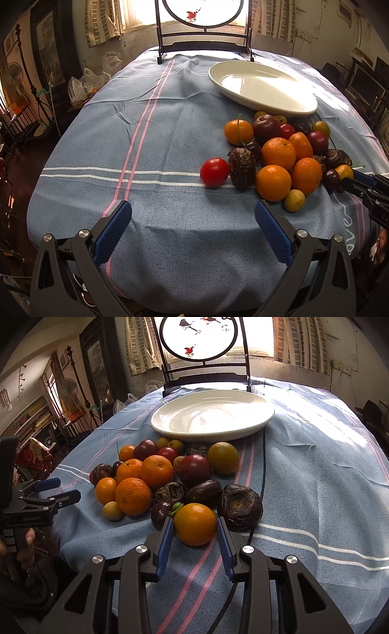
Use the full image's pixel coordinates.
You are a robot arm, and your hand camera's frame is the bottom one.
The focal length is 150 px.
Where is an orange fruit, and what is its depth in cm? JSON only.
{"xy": [195, 524], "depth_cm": 10.9}
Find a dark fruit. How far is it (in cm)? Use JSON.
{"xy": [240, 507], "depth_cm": 13.1}
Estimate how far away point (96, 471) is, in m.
0.193
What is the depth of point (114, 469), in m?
0.209
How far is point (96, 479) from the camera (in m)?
0.190
